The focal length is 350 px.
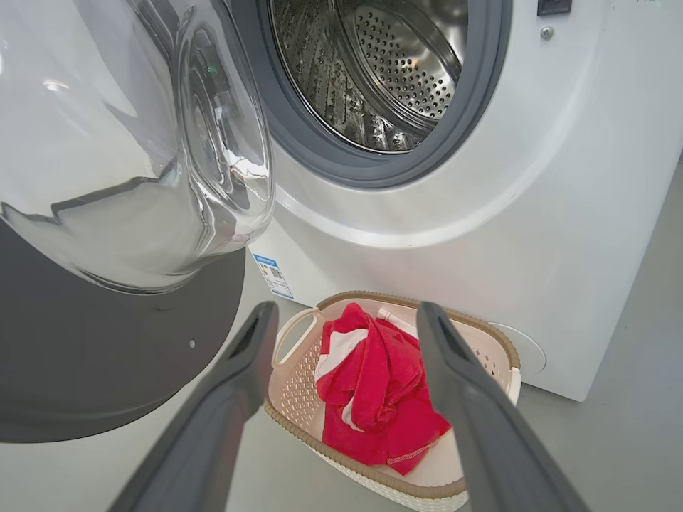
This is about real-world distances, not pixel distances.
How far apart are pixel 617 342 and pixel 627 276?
0.901ft

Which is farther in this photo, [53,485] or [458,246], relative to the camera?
[53,485]

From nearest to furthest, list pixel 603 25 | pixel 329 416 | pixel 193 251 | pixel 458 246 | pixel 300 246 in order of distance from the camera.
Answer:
1. pixel 603 25
2. pixel 193 251
3. pixel 458 246
4. pixel 329 416
5. pixel 300 246

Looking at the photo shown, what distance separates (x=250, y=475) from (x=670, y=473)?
50.5 cm

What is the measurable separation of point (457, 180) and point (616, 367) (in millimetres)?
366

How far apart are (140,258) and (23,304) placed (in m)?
0.080

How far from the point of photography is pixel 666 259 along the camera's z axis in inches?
23.39

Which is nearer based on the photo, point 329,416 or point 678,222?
point 329,416

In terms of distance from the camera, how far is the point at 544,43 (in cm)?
24.8

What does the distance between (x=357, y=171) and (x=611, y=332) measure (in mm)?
317

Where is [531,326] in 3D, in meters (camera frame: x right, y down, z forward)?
(0.213, 0.080, 0.396)

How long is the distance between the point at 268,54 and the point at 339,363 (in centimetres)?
38.9

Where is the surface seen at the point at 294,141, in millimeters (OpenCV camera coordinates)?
(-62, -151, 455)

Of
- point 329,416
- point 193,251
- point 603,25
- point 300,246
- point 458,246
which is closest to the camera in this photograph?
point 603,25

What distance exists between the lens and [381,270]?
0.488m

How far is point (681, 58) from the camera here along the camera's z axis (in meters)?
0.201

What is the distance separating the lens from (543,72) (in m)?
0.260

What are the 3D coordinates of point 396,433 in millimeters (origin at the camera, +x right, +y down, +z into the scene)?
(64, 208, 410)

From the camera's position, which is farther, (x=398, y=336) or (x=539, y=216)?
(x=398, y=336)

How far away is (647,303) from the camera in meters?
0.541

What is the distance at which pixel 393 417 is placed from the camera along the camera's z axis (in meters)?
0.410

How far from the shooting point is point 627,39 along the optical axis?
0.692 ft

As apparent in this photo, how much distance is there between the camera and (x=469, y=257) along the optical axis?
1.268 feet
